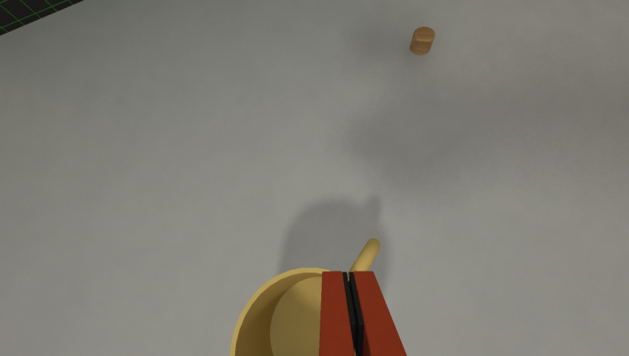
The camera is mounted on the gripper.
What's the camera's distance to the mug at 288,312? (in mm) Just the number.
227
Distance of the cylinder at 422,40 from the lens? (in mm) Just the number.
305
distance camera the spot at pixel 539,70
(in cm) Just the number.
29.8
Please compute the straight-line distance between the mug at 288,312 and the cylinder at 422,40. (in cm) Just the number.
32.1
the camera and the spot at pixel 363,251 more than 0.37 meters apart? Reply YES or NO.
NO
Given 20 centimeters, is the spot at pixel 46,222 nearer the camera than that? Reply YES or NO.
NO
